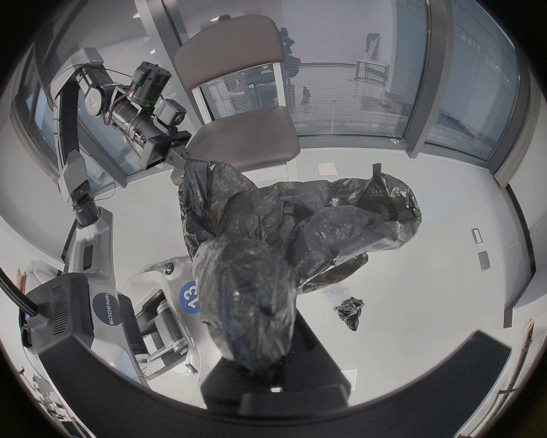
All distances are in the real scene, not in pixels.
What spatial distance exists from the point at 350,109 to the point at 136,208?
1.899m

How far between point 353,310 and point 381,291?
24.6 centimetres

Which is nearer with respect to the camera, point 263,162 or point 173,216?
point 263,162

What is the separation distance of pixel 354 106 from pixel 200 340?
137.7cm

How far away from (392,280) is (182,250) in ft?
3.483

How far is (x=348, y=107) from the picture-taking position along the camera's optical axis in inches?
30.32

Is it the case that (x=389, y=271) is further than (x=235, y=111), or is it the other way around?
(x=235, y=111)

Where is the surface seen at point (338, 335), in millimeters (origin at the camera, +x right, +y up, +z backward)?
(251, -446, -447)

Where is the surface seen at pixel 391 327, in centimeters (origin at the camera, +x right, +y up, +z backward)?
(47.6, -43.6, -40.7)

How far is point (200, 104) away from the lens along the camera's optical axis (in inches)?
19.86

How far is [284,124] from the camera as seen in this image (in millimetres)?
392

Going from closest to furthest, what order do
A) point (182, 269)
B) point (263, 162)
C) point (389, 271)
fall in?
point (263, 162) → point (182, 269) → point (389, 271)

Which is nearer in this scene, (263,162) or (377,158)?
(263,162)

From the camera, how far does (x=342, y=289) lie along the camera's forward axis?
1.750 feet

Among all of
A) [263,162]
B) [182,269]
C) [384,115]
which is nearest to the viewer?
[263,162]

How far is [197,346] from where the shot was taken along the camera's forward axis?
11.57 inches

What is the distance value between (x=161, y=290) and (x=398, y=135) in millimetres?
1692

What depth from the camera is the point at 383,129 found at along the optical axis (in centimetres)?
83.5

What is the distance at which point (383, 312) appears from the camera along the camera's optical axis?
0.447 m

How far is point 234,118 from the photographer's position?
0.483 metres

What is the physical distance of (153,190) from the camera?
1.115 meters

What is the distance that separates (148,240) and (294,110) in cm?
133.8

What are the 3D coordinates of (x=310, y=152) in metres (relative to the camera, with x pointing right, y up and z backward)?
(0.262, 0.464, -0.973)
